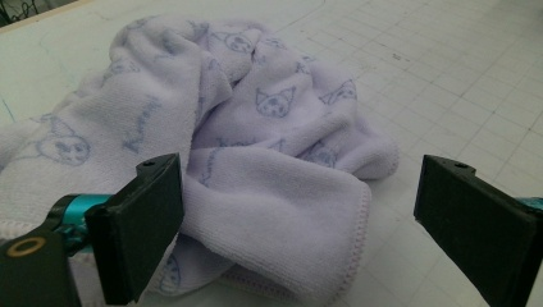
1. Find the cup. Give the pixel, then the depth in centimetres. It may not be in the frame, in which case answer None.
None
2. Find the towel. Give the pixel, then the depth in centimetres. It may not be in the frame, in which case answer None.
(275, 211), 12 cm
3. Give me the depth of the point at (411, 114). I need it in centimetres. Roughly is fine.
That's 21 cm.
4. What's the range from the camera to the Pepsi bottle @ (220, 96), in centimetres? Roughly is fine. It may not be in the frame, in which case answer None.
None
